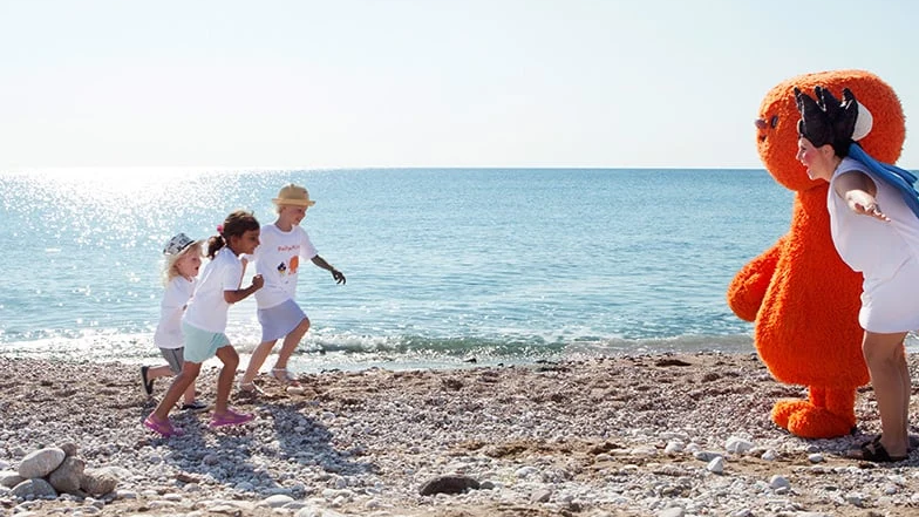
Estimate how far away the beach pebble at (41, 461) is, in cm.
500.0
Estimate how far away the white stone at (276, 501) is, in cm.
486.1
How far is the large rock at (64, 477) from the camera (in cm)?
495.3
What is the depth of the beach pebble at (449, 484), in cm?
503.9
